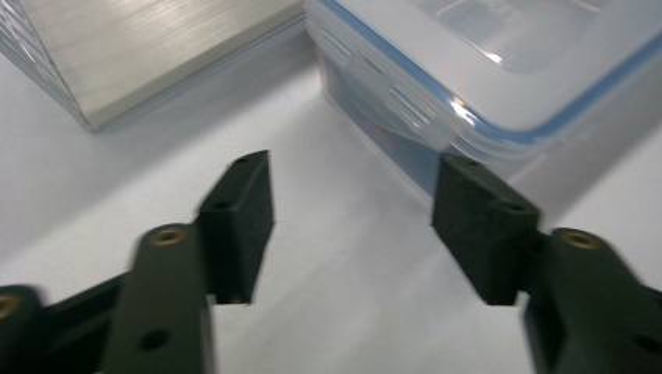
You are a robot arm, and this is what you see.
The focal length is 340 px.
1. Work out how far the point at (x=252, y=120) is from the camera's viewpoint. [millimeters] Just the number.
196
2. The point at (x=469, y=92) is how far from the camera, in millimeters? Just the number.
112
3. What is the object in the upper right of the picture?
It is a clear plastic container with a lid and a blue seal around its rim.
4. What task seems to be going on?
The gripper is held open above a white surface near some objects, but it isn't holding anything, so the exact task isn't clear.
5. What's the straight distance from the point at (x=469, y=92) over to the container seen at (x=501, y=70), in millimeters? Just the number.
16
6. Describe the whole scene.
A dark, open two-fingered gripper reaches in from the bottom of the view over a plain white surface. A clear lidded plastic container with a blue seal sits at the upper right, and a silvery metallic-looking object with a flat top and openwork side is at the upper left. The surface between the gripper's fingers is empty.
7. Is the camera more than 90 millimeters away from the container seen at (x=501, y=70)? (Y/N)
Y
